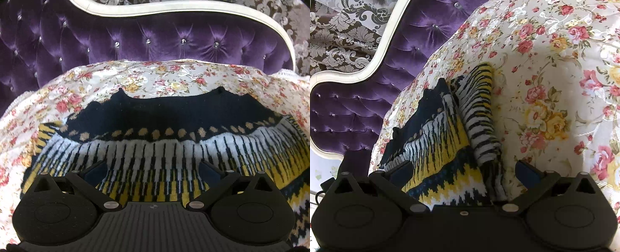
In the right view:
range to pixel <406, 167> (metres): 0.111
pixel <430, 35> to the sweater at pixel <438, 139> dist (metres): 0.324
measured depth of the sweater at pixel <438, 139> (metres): 0.197
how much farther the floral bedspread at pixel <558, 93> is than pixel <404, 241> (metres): 0.088
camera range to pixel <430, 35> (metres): 0.372
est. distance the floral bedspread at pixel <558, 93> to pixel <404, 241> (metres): 0.153
